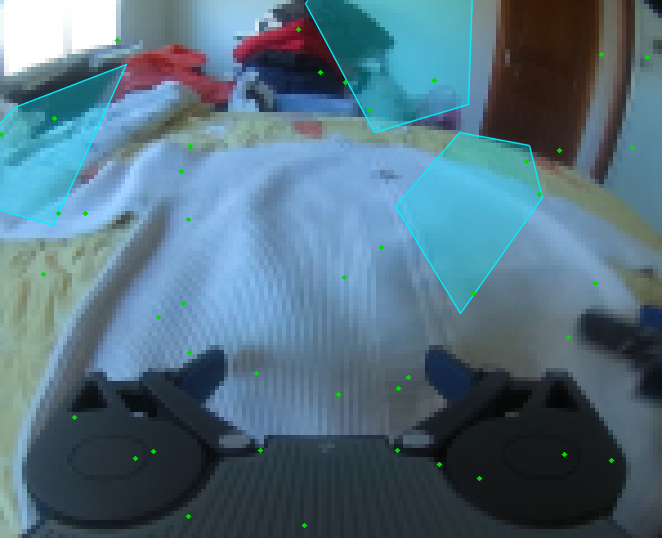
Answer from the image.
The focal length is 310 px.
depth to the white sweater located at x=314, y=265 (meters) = 0.248
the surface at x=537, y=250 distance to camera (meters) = 0.299
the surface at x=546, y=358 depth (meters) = 0.187
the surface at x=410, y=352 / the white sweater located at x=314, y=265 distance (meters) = 0.103
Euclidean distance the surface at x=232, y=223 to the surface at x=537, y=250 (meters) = 0.336
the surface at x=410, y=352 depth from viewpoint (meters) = 0.191
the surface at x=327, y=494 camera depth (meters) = 0.045
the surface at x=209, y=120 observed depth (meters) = 0.587
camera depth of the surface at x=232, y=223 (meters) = 0.283
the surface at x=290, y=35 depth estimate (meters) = 1.286
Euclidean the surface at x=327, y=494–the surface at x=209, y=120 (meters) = 0.709
